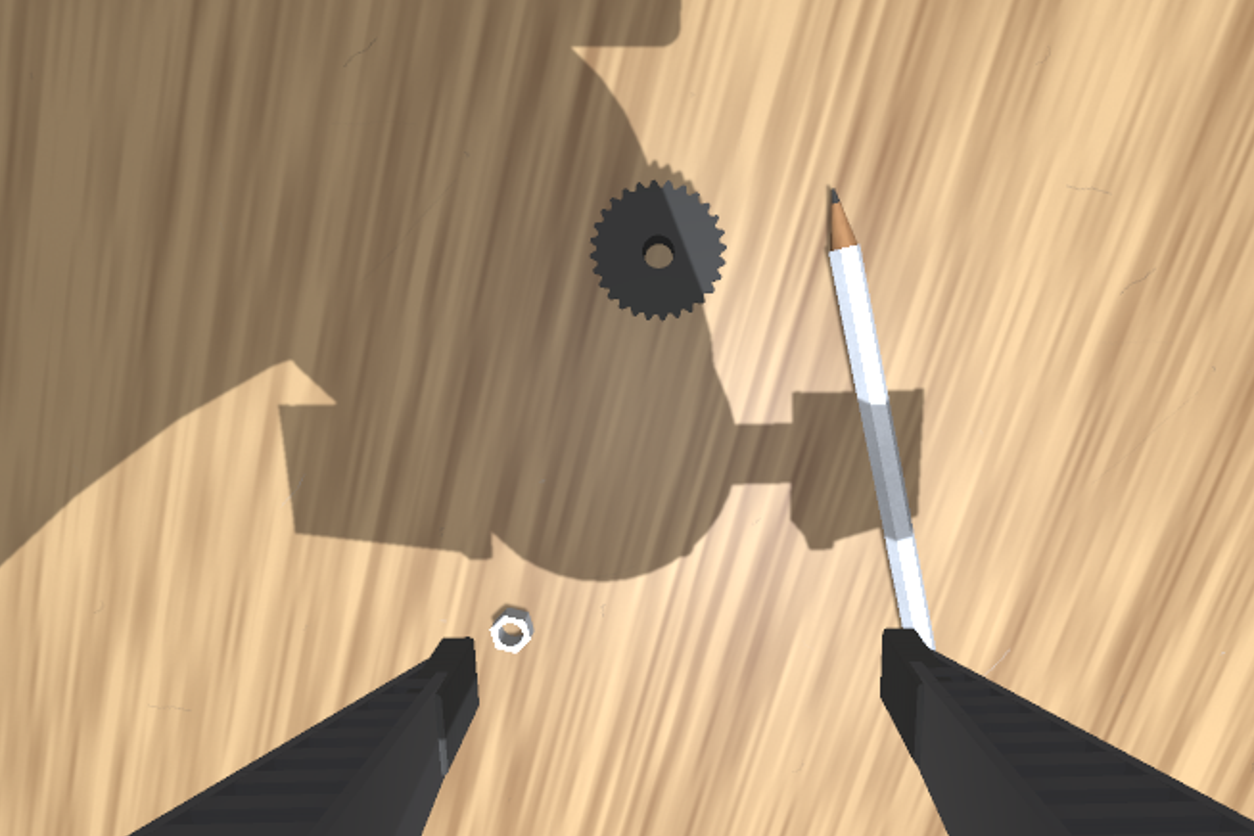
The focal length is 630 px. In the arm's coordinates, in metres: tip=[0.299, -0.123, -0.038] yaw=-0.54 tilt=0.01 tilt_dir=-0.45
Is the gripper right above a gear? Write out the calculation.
Gear: pixel (658, 221)
Spot straight below the gripper: (674, 564)
Offset right in the image ~ -0.003 m
Offset up in the image ~ 0.087 m
Image right, in the arm's axes = (cos(yaw), sin(yaw)) = (cos(-0.54), sin(-0.54)) = (0.858, -0.514)
Image up, in the arm's axes = (-sin(yaw), cos(yaw)) = (0.514, 0.858)
Move = offset right * image right + offset up * image up = -0.003 * (0.858, -0.514) + 0.087 * (0.514, 0.858) = (0.042, 0.076) m
Goal = tip + move = (0.299, -0.123) + (0.042, 0.076) = (0.341, -0.047) m
Distance to move = sqrt(0.042**2 + 0.076**2) = 0.087 m
Lined up (within 0.02 m)? 0.087 >= 0.02, so no
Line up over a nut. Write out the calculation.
Nut: pixel (507, 639)
Spot straight below the gripper: (674, 564)
Offset right in the image ~ -0.046 m
Offset up in the image ~ -0.020 m
Image right, in the arm's axes = (cos(yaw), sin(yaw)) = (cos(-0.54), sin(-0.54)) = (0.858, -0.514)
Image up, in the arm's axes = (-sin(yaw), cos(yaw)) = (0.514, 0.858)
Move = offset right * image right + offset up * image up = -0.046 * (0.858, -0.514) + (-0.020) * (0.514, 0.858) = (-0.050, 0.006) m
Goal = tip + move = (0.299, -0.123) + (-0.050, 0.006) = (0.249, -0.117) m
Distance to move = sqrt((-0.050)**2 + 0.006**2) = 0.050 m
Already lined up (within 0.02 m)? 0.050 >= 0.02, so no
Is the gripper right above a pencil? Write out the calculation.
Pencil: pixel (877, 420)
Spot straight below the gripper: (674, 564)
Offset right in the image ~ 0.050 m
Offset up in the image ~ 0.041 m
Image right, in the arm's axes = (cos(yaw), sin(yaw)) = (cos(-0.54), sin(-0.54)) = (0.858, -0.514)
Image up, in the arm's axes = (-sin(yaw), cos(yaw)) = (0.514, 0.858)
Move = offset right * image right + offset up * image up = 0.050 * (0.858, -0.514) + 0.041 * (0.514, 0.858) = (0.064, 0.009) m
Goal = tip + move = (0.299, -0.123) + (0.064, 0.009) = (0.363, -0.114) m
Distance to move = sqrt(0.064**2 + 0.009**2) = 0.065 m
Lined up (within 0.02 m)? 0.065 >= 0.02, so no
